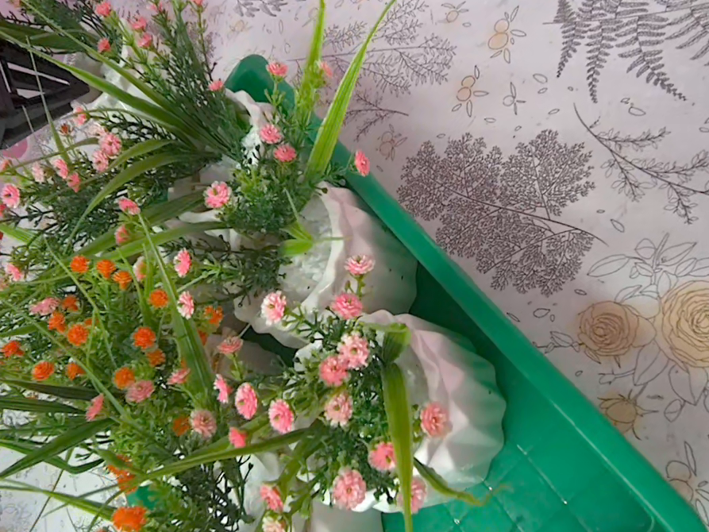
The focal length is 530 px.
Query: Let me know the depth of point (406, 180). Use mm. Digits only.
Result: 357
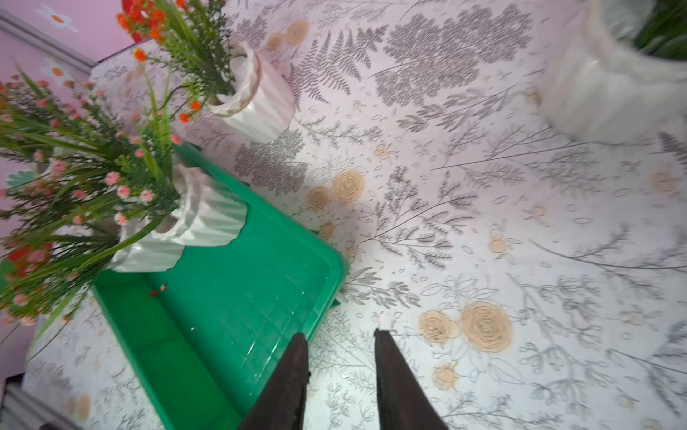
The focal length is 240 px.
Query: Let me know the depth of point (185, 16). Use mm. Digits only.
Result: 217
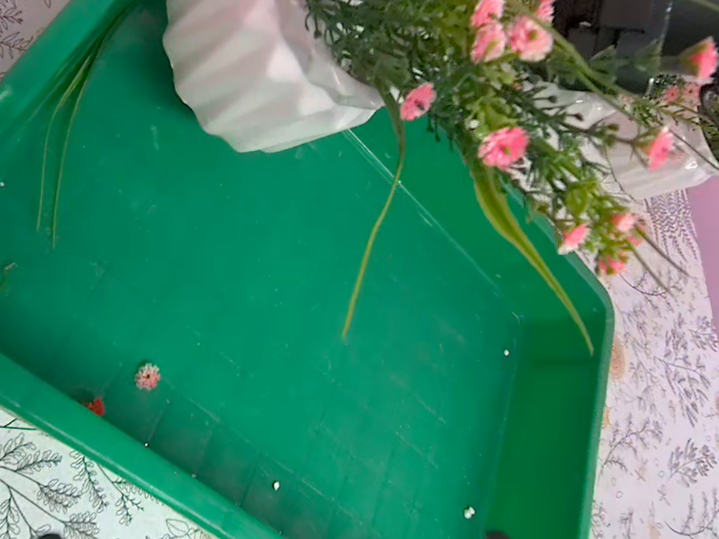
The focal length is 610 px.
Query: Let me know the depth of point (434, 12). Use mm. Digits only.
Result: 181
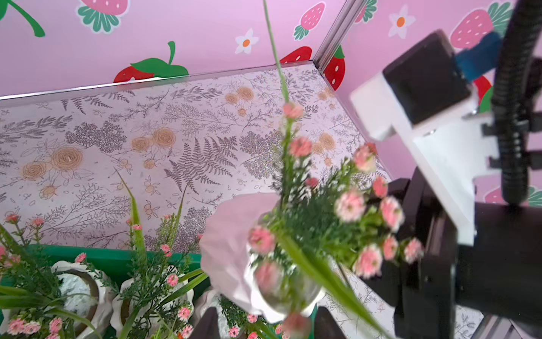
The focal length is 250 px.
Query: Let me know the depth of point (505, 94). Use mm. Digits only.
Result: 104
